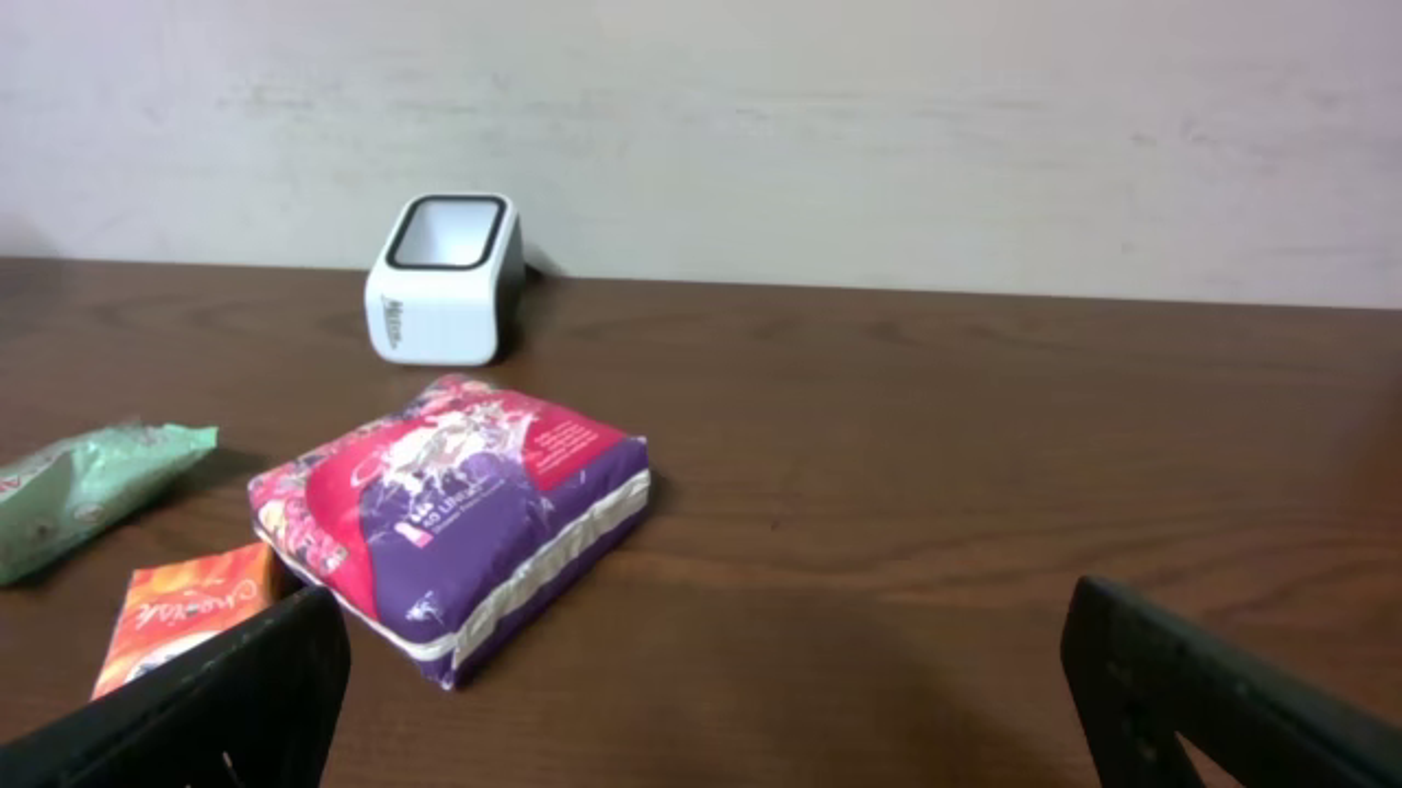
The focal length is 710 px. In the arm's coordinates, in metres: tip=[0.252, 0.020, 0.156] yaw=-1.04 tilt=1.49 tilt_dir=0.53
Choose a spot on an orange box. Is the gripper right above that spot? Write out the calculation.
Orange box: at (191, 598)
Going straight down, the gripper lands: below the picture
Gap right in the picture ~ -0.196 m
Gap up in the picture ~ 0.131 m
Picture right, in the arm's axes = (cos(yaw), sin(yaw)) = (cos(-1.04), sin(-1.04)) = (0.506, -0.862)
Picture up, in the arm's axes = (-sin(yaw), cos(yaw)) = (0.862, 0.506)
Move = gap right * picture right + gap up * picture up = -0.196 * (0.506, -0.862) + 0.131 * (0.862, 0.506) = (0.014, 0.235) m
Goal = tip + move = (0.252, 0.020) + (0.014, 0.235) = (0.266, 0.255) m
Length of the move = sqrt(0.014**2 + 0.235**2) = 0.235 m
Lined up (within 0.02 m)? 0.235 >= 0.02, so no
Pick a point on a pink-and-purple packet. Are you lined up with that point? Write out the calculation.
Pink-and-purple packet: at (445, 515)
Going straight down, the gripper lands: below the picture
Gap right in the picture ~ -0.096 m
Gap up in the picture ~ 0.145 m
Picture right, in the arm's axes = (cos(yaw), sin(yaw)) = (cos(-1.04), sin(-1.04)) = (0.506, -0.862)
Picture up, in the arm's axes = (-sin(yaw), cos(yaw)) = (0.862, 0.506)
Move = gap right * picture right + gap up * picture up = -0.096 * (0.506, -0.862) + 0.145 * (0.862, 0.506) = (0.076, 0.156) m
Goal = tip + move = (0.252, 0.020) + (0.076, 0.156) = (0.328, 0.176) m
Length of the move = sqrt(0.076**2 + 0.156**2) = 0.174 m
Lined up (within 0.02 m)? 0.174 >= 0.02, so no
